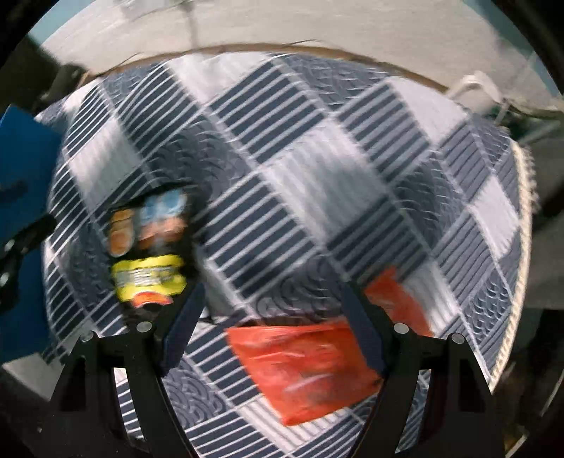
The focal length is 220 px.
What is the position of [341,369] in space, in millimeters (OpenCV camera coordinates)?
(50, 103, 129)

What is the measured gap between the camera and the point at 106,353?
5.0 cm

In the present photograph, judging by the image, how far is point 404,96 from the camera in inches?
5.72

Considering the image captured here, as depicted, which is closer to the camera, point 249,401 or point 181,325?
point 181,325

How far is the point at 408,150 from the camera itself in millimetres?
155

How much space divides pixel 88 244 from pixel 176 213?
0.389ft

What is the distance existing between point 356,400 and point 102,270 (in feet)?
0.830

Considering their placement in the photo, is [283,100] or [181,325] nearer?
[181,325]

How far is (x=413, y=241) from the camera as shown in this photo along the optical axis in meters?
0.156

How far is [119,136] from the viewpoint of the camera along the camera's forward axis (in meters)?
0.162

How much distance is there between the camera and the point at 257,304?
0.526 feet

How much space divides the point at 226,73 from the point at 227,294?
0.188 m

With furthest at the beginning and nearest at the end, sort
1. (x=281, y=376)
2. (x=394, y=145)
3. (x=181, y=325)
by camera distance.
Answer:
(x=394, y=145) → (x=281, y=376) → (x=181, y=325)

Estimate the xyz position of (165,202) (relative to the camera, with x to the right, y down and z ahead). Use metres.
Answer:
(-0.078, -0.019, 0.143)

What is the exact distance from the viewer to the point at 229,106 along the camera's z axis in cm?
16.0

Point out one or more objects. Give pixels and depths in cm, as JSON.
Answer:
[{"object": "yellow pack", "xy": [148, 278], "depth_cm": 12.6}, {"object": "black-and-blue pack", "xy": [158, 218], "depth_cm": 14.0}, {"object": "orange-red packet", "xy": [303, 366], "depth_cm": 13.3}]

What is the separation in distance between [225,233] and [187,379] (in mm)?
139

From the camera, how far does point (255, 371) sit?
140 millimetres
